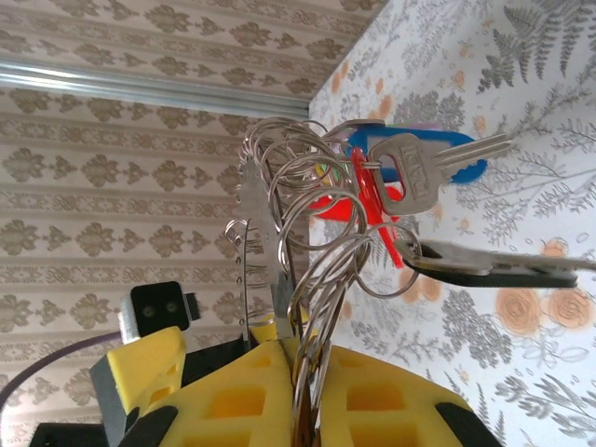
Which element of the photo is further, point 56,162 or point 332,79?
point 56,162

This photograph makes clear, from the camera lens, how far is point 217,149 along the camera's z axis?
82.4cm

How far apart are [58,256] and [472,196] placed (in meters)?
0.738

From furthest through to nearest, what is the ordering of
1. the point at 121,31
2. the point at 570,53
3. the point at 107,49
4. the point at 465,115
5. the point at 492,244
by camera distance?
1. the point at 107,49
2. the point at 121,31
3. the point at 465,115
4. the point at 492,244
5. the point at 570,53

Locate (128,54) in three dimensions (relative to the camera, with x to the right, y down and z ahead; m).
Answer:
(-0.327, -0.320, 0.682)

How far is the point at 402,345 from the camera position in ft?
1.418

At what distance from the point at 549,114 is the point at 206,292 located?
68.1 centimetres

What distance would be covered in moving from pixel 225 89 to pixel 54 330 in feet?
1.963

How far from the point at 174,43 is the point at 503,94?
0.567m

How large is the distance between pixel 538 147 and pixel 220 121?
692 millimetres

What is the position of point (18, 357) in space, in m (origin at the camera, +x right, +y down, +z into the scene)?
(-0.520, 0.246, 0.661)

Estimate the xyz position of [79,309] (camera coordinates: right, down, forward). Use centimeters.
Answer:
(-43.1, 16.8, 70.2)

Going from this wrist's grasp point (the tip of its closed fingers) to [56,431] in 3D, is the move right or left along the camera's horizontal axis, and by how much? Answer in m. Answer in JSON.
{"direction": "left", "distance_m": 0.176}

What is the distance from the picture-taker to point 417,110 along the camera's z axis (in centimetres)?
42.1

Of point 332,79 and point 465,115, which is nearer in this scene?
point 465,115

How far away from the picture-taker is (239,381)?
7.2 cm

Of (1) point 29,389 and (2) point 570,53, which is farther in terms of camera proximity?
(1) point 29,389

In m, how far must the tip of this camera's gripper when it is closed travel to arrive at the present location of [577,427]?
0.254

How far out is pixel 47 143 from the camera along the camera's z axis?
0.723 metres

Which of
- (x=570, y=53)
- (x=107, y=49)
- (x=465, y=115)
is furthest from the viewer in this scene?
(x=107, y=49)

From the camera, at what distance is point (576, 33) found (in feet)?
0.818

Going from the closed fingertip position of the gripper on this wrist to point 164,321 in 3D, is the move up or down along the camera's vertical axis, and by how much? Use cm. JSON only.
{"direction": "down", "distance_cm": 3.8}

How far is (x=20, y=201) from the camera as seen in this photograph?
0.697 meters

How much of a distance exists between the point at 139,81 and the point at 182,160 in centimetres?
18.5

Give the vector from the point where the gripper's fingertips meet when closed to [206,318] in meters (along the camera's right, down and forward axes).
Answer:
(-0.202, 0.167, 0.677)

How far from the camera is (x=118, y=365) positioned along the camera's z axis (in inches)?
6.97

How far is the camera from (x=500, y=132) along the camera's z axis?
0.307 metres
